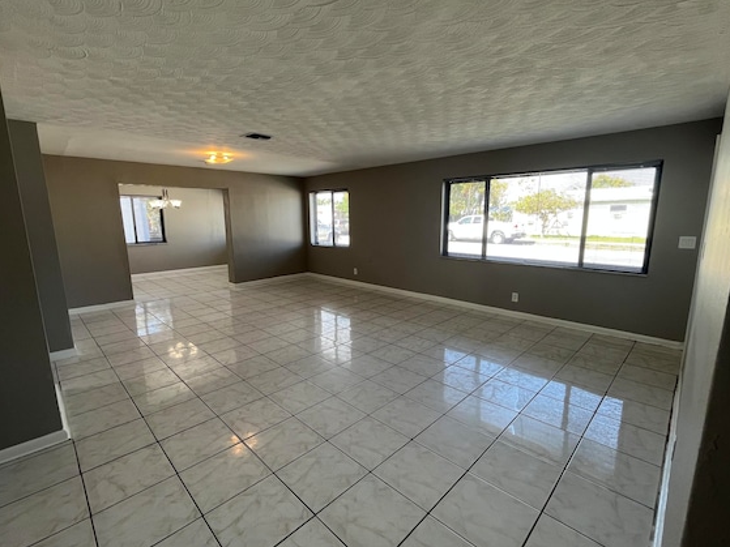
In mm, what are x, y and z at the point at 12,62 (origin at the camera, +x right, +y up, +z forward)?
(-2077, 1245, 1937)

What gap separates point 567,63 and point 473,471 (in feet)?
8.25

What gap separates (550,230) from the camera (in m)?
4.31

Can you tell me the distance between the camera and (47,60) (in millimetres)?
1927

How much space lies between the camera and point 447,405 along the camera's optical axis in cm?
259

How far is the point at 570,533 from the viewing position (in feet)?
5.11

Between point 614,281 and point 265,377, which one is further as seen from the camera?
point 614,281

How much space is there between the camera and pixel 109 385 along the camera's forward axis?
9.58ft

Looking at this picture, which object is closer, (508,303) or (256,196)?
(508,303)

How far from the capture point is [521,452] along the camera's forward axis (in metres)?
2.09

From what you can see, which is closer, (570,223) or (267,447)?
(267,447)

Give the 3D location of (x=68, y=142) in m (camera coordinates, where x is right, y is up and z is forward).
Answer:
(-3.70, 1.63, 4.10)

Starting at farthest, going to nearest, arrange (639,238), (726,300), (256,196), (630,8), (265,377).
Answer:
(256,196), (639,238), (265,377), (630,8), (726,300)

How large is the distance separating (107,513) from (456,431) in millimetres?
2050

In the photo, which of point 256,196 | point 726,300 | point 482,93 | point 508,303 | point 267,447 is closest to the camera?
point 726,300

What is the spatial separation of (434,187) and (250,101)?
3.40 m

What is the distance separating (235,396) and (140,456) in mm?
780

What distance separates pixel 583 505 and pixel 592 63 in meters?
2.52

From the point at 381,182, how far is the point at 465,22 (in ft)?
14.8

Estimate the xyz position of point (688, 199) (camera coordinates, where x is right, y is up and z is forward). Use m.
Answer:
(3.26, 0.75, 3.34)

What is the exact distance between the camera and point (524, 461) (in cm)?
201

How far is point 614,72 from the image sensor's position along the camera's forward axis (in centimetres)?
215

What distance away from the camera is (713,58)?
195 cm
